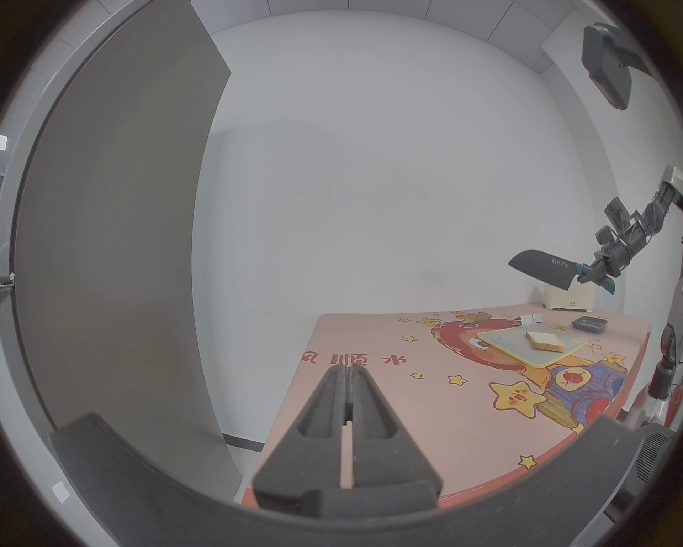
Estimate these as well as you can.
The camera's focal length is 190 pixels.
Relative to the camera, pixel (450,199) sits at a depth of 63.1 cm.
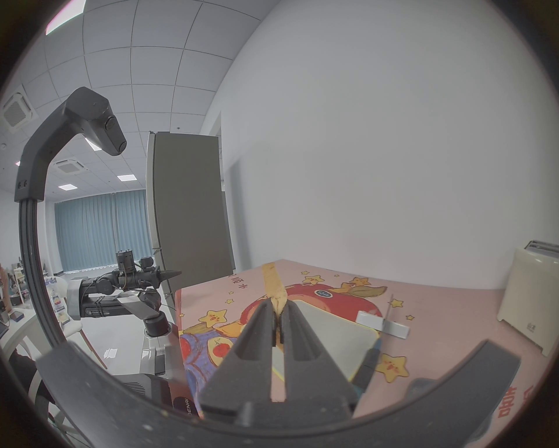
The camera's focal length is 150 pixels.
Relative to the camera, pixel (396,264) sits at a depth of 40.9 cm.
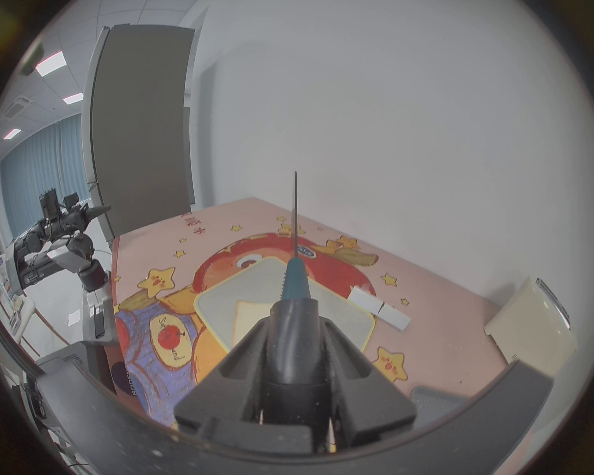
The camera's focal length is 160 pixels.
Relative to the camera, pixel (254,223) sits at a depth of 50.2 cm.
